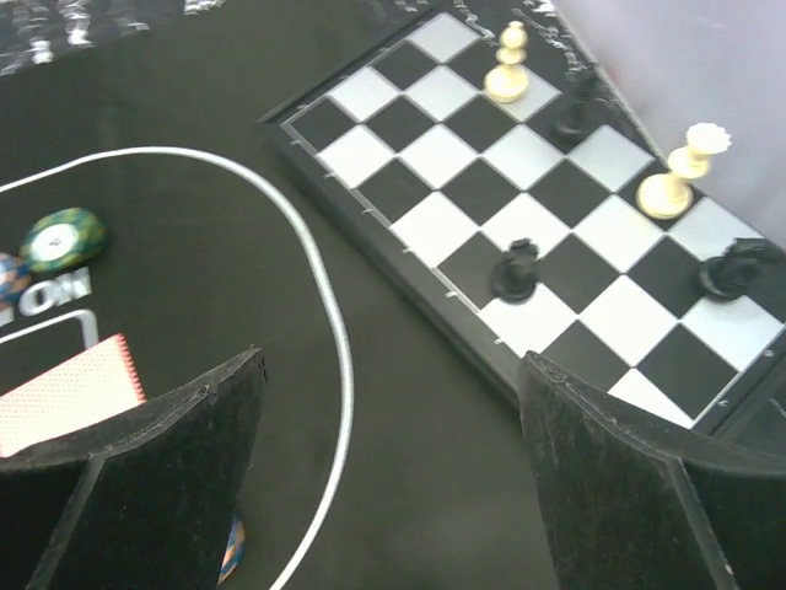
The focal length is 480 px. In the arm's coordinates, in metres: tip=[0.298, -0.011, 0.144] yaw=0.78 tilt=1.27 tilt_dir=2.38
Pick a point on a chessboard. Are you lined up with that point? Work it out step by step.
Chessboard: at (540, 184)
Spot straight below the gripper: (413, 427)
Gap right in the image ≈ 0.077 m
Gap up in the image ≈ 0.131 m
Image right, in the arm's axes = (cos(yaw), sin(yaw)) = (cos(0.78), sin(0.78)) = (0.711, 0.703)
Image up, in the arm's axes = (-sin(yaw), cos(yaw)) = (-0.703, 0.711)
Move = gap right × image right + gap up × image up = 0.077 × (0.711, 0.703) + 0.131 × (-0.703, 0.711) = (-0.037, 0.147) m
New position = tip + move = (0.298, -0.011) + (-0.037, 0.147) = (0.261, 0.136) m
Distance to move = √((-0.037)² + 0.147²) = 0.152 m
Lined up (within 0.02 m)? 0.152 ≥ 0.02, so no
